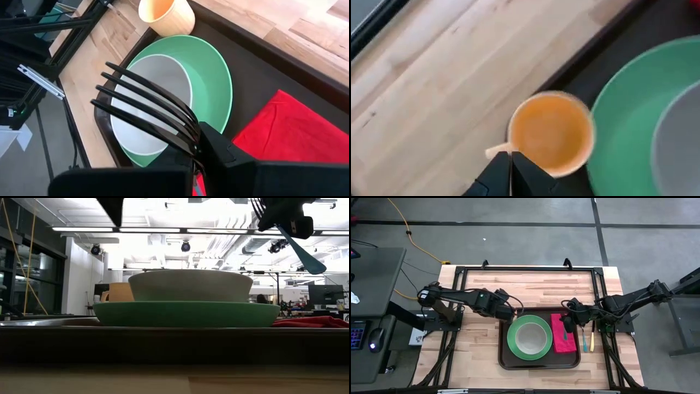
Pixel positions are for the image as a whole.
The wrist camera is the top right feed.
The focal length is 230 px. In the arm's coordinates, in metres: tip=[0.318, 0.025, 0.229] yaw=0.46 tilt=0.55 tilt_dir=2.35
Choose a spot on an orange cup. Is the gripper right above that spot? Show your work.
Orange cup: pixel (552, 132)
Where the gripper would land: (530, 164)
Gap right in the picture ≈ 0.027 m
Gap up in the picture ≈ 0.035 m
Picture right, in the arm's axes = (cos(yaw), sin(yaw)) = (cos(0.46), sin(0.46)) = (0.896, 0.444)
Picture up, in the arm's axes = (-sin(yaw), cos(yaw)) = (-0.444, 0.896)
Move = gap right · picture right + gap up · picture up = 0.027 · (0.896, 0.444) + 0.035 · (-0.444, 0.896) = (0.009, 0.043) m
Goal = tip + move = (0.318, 0.025) + (0.009, 0.043) = (0.327, 0.068) m
Length of the move = √(0.009² + 0.043²) = 0.044 m
Lined up (within 0.02 m)? 0.044 ≥ 0.02, so no
